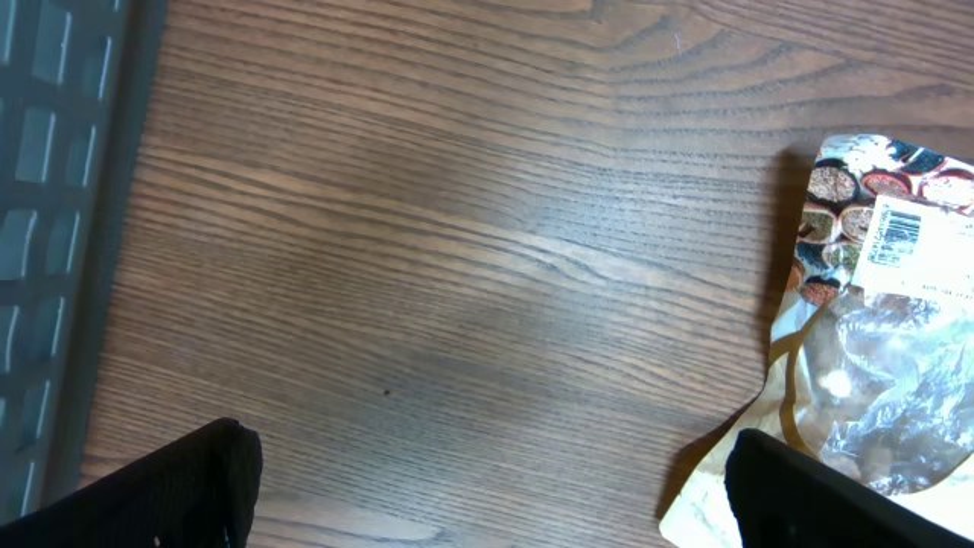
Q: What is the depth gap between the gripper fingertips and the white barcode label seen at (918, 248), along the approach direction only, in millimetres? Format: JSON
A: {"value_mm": 121}
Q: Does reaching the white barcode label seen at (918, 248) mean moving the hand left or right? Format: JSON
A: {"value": "right"}
